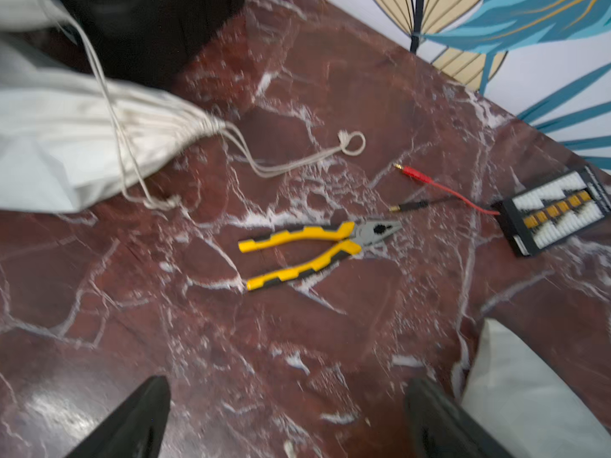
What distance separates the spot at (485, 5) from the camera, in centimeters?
34.2 cm
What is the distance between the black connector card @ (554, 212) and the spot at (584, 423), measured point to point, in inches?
8.4 in
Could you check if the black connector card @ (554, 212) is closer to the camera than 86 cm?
Yes
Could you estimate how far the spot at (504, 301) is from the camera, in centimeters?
34.0 cm
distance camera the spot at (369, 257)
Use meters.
0.322 m
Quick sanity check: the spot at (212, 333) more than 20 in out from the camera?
No
